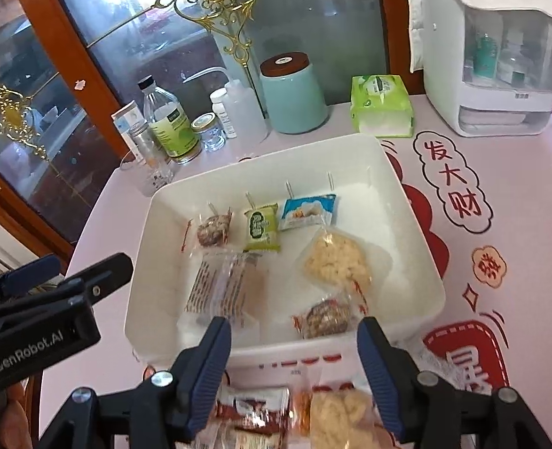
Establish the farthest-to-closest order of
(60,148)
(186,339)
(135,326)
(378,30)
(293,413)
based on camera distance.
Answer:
(60,148) → (378,30) → (186,339) → (135,326) → (293,413)

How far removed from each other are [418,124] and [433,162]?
0.355ft

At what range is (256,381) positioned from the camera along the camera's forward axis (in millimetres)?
282

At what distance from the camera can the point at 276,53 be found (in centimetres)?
51.2

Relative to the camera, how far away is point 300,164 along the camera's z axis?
1.235 feet

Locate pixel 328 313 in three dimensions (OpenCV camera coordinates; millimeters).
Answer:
(52, 88, 272)

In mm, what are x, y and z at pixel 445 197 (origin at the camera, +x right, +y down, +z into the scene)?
(237, -42, 355)

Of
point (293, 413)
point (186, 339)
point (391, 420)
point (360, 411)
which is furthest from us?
point (186, 339)

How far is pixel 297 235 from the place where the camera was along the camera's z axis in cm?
38.4

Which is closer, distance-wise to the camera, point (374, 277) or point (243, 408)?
point (243, 408)

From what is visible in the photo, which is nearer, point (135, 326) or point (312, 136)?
point (135, 326)

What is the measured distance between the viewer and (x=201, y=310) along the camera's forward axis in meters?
0.303

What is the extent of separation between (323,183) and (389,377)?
1.148 feet

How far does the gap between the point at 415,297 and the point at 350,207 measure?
0.521 ft

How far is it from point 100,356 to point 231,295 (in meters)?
0.267

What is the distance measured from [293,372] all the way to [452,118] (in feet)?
1.498

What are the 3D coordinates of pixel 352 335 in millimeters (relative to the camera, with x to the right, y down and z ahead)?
(60, 86, 207)

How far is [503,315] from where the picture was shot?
0.781 ft

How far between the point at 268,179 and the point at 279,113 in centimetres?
17.7

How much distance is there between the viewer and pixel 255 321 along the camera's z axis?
300 mm

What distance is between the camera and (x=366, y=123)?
1.470 ft

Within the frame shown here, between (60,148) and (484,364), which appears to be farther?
(60,148)

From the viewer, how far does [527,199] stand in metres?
0.307
